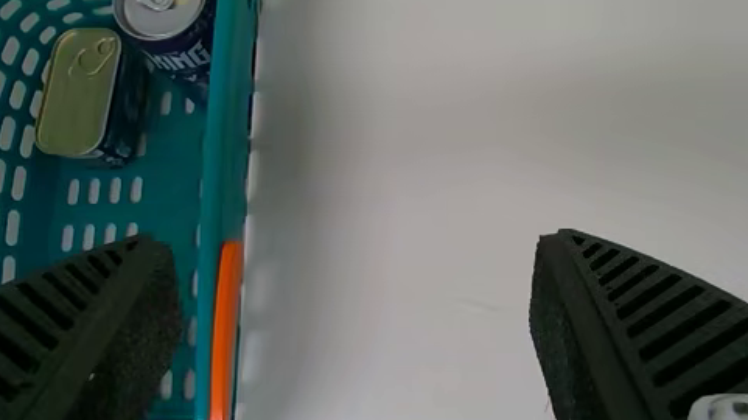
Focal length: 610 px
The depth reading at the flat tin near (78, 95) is 17.5 inches.
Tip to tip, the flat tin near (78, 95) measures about 4.0 inches.
